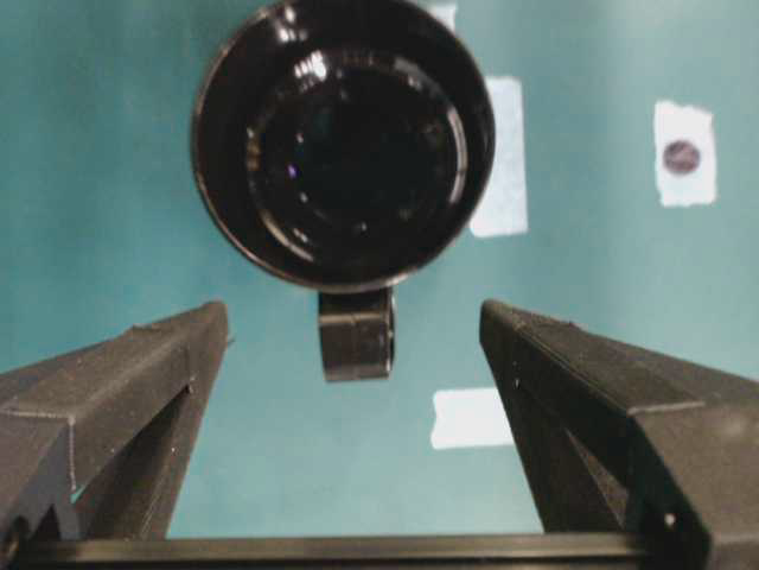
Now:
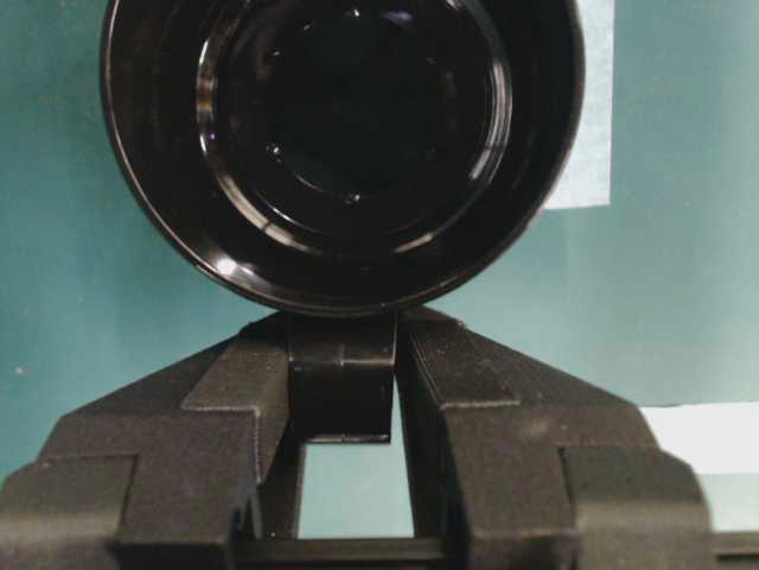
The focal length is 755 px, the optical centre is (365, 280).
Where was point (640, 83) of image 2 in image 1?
[544, 143]
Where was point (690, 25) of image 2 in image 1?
[577, 102]
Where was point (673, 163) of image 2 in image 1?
[571, 200]
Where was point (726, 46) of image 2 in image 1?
[604, 116]
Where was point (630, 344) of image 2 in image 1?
hidden
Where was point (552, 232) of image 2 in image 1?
[485, 253]
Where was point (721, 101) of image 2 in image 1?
[603, 155]
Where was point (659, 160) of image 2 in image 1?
[561, 198]
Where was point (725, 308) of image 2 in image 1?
[618, 307]
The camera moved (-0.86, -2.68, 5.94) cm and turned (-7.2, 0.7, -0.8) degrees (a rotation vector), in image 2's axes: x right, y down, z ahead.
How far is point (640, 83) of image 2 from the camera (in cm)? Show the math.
Match in image 1: (544, 143)
Lens distortion: small
Without the rotation = (544, 143) rotated by (7.2, -0.7, 0.8) degrees = (542, 45)
Shift in x = 542 - 640 = -98 px
Pixels from centre = 542 - 365 = 177 px
Depth = (focal length * move right - pixels from centre * move ahead) / shift = (755 * (-0.86) - 177 * 5.94) / (-98) = (-649.3 - 1051.38) / (-98) = -1700.68 / (-98) = 17.4 cm
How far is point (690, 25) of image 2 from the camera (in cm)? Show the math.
Match in image 1: (577, 102)
Lens distortion: small
Without the rotation = (577, 102) rotated by (7.2, -0.7, 0.8) degrees = (578, 2)
Shift in x = 578 - 690 = -112 px
Pixels from centre = 578 - 365 = 213 px
Depth = (focal length * move right - pixels from centre * move ahead) / shift = (755 * (-0.86) - 213 * 5.94) / (-112) = (-649.3 - 1265.22) / (-112) = -1914.52 / (-112) = 17.1 cm
